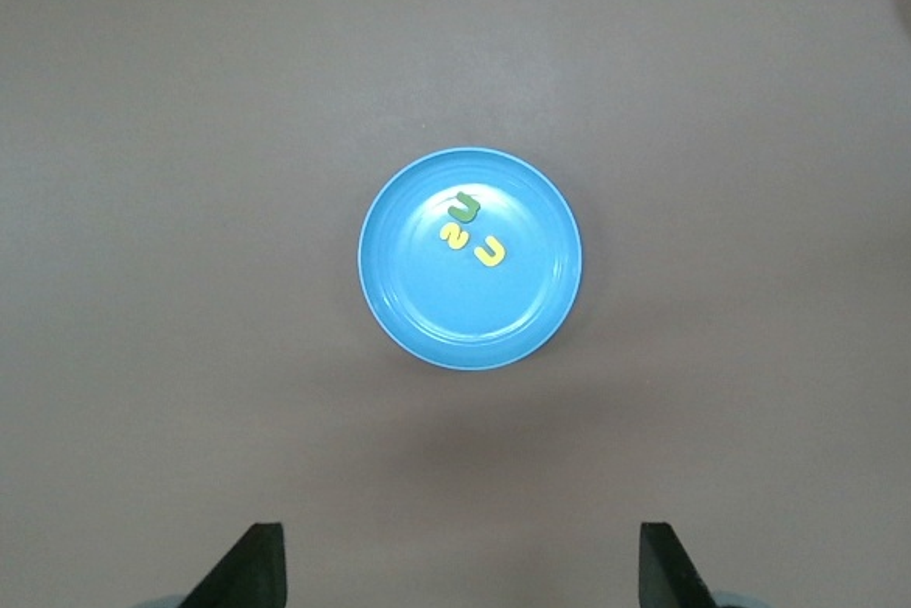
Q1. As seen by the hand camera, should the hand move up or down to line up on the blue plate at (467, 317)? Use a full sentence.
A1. To point straight at the blue plate at (467, 317), the robot's hand shifts in its camera picture up.

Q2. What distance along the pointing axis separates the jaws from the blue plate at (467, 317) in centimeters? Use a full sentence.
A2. The forward distance from the fingertips along the approach axis to the blue plate at (467, 317) is 39.8 centimetres.

